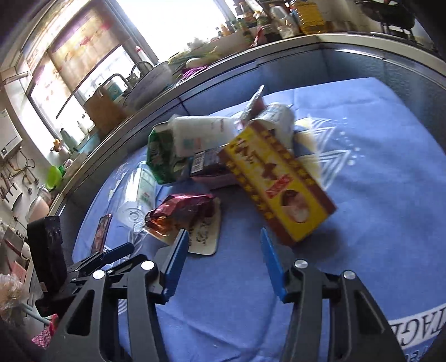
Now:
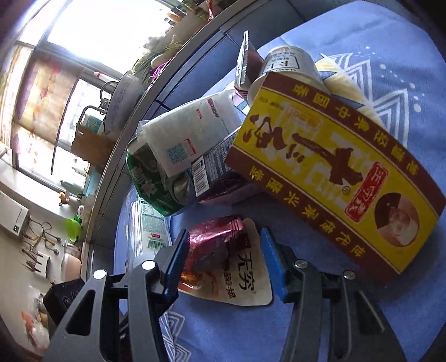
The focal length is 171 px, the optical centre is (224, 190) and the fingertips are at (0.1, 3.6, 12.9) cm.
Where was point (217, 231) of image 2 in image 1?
[196, 195]
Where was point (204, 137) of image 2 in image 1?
[209, 141]
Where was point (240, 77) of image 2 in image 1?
[244, 115]
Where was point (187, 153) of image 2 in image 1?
[195, 146]
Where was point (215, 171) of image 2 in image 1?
[209, 161]
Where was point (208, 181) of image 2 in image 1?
[202, 166]
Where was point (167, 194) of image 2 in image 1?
[169, 168]
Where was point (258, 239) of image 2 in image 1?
[219, 213]
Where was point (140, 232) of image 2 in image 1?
[135, 189]
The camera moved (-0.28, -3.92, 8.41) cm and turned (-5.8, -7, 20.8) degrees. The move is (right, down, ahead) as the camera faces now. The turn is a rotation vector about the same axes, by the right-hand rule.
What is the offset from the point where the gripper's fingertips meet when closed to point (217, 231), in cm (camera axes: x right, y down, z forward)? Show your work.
Same point in image 1: (196, 195)
Lens distortion: small
Without the rotation = (196, 195) rotated by (5.8, 7, -20.8) degrees = (217, 184)
Shift in y = 184 - 231 = -47 px
Pixels from centre = 184 - 190 = -6 px
Depth = (focal length * move down - pixels from centre * move ahead) / shift = (171 * (-3.92) - (-6) * 8.41) / (-47) = (-670.32 - (-50.46)) / (-47) = -619.86 / (-47) = 13.2 cm
Right of the camera = (x - centre x) * depth / focal length = (217 - 224) * 13.2 / 171 = -0.5 cm
Down from the camera = (y - centre y) * depth / focal length = (231 - 190) * 13.2 / 171 = 3.2 cm
Offset = (right, down, depth) - fingertips = (-0.5, 3.2, 13.2) - (0.1, 3.6, 12.9) = (-0.6, -0.4, 0.3) cm
If I closed now, would that point be between the fingertips? yes
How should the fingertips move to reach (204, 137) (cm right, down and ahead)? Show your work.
Same point in image 1: (209, 141)
Lens distortion: small
Without the rotation = (209, 141) rotated by (5.8, 7, -20.8) degrees = (209, 128)
Shift in y = 128 - 137 = -9 px, too small to triangulate
Estimated depth: about 15.9 cm
Right of the camera: about -1.9 cm
Down from the camera: about -5.1 cm
Offset = (right, down, depth) - fingertips = (-1.9, -5.1, 15.9) - (0.1, 3.6, 12.9) = (-2.0, -8.7, 3.0) cm
If I closed now, would that point be between the fingertips? no
